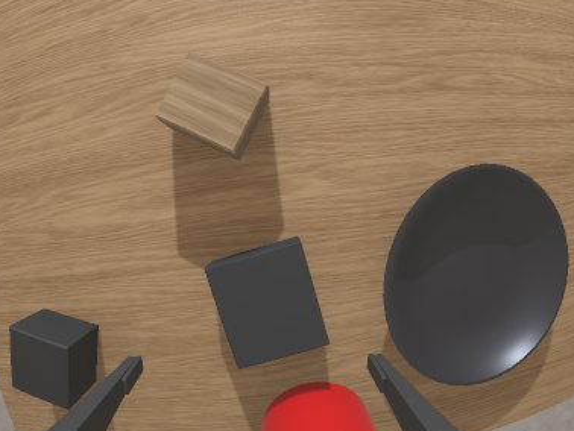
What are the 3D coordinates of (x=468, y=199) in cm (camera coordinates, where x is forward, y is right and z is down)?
(24.8, 13.0, -1.2)

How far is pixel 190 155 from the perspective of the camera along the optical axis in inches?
9.80

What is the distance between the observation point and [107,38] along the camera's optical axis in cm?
24.2

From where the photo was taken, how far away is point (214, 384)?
256mm

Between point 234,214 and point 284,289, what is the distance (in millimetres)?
63

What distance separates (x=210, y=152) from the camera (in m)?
0.249

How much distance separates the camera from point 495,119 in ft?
0.843

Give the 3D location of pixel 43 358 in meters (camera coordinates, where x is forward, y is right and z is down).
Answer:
(0.200, -0.161, 0.095)

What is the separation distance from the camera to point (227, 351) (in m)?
0.256

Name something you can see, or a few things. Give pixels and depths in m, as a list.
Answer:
- bowl (476, 275): 0.257 m
- box (268, 302): 0.224 m
- cube (53, 357): 0.200 m
- block (214, 105): 0.207 m

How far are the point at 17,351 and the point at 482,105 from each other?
0.384 meters

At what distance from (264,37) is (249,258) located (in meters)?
0.155

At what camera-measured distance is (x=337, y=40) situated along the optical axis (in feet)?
0.819

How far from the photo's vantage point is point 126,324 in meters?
0.252
